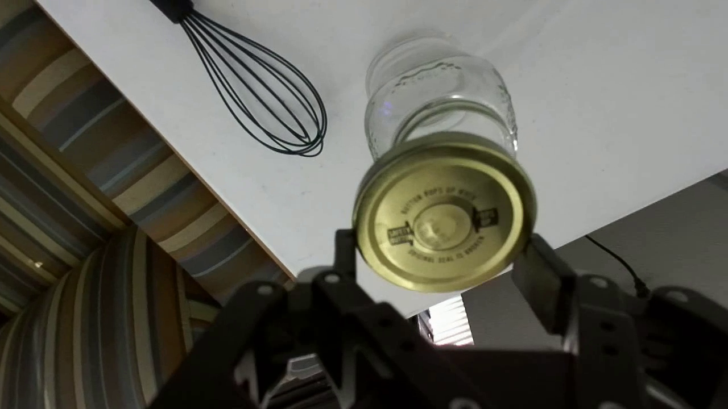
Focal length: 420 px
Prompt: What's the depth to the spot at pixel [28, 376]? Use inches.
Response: Around 24.7 inches.

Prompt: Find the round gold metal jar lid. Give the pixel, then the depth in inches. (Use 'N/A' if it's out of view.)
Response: [443, 227], 6.0 inches

